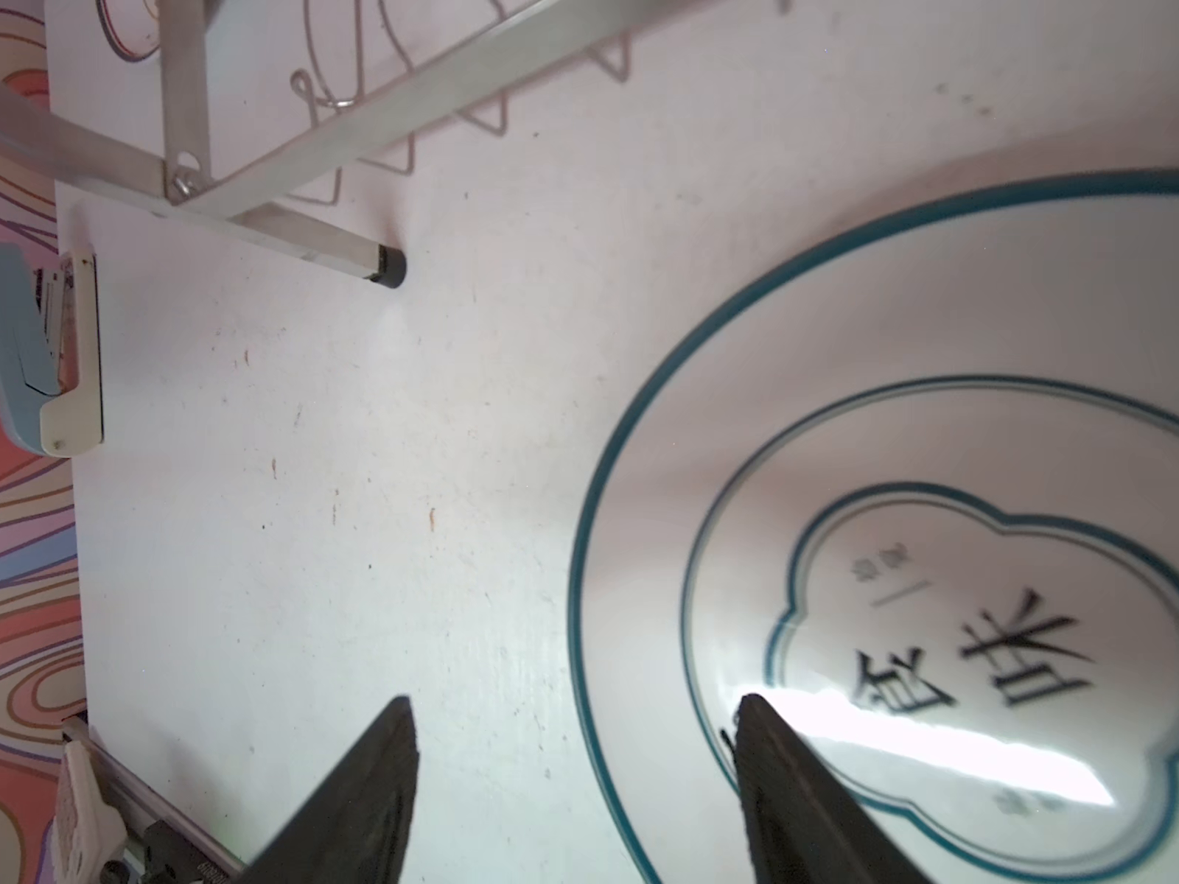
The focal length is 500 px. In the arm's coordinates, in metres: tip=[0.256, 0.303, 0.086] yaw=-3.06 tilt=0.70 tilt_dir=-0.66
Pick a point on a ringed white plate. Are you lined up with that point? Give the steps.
Ringed white plate: pixel (961, 367)
Where the gripper would land, going straight down: (686, 605)
Offset right in the picture ≈ 0.070 m
Offset up in the picture ≈ 0.067 m
Picture right, in the arm's axes = (cos(yaw), sin(yaw)) = (cos(-3.06), sin(-3.06)) = (-0.997, -0.082)
Picture up, in the arm's axes = (-sin(yaw), cos(yaw)) = (0.082, -0.997)
Move = offset right × picture right + offset up × picture up = 0.070 × (-0.997, -0.082) + 0.067 × (0.082, -0.997) = (-0.064, -0.073) m
Target = tip + move = (0.256, 0.303) + (-0.064, -0.073) = (0.192, 0.230) m
Length of the move = √((-0.064)² + (-0.073)²) = 0.097 m
Lined up (within 0.02 m)? 0.097 ≥ 0.02, so no
